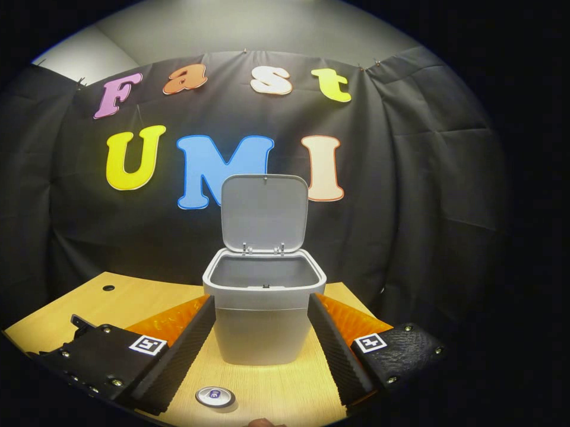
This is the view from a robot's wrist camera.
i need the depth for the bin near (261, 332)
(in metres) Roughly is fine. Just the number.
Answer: 0.25
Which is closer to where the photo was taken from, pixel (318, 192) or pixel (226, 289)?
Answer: pixel (226, 289)
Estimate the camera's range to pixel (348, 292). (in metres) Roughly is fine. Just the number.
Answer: 0.66
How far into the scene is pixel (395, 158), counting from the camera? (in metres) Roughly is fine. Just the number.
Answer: 0.72
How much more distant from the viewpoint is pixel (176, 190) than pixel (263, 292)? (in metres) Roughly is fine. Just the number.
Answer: 0.35
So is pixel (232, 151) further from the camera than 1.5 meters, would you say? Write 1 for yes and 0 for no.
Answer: 0
